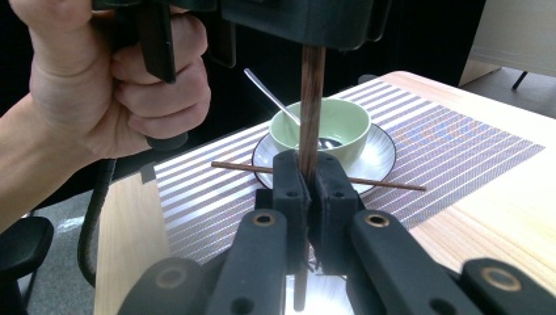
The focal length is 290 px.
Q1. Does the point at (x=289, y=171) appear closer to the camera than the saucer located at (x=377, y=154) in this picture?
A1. yes

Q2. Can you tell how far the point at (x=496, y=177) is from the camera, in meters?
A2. 0.323 meters

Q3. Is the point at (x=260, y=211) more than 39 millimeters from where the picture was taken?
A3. yes

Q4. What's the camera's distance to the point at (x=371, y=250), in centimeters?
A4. 6.1 centimeters

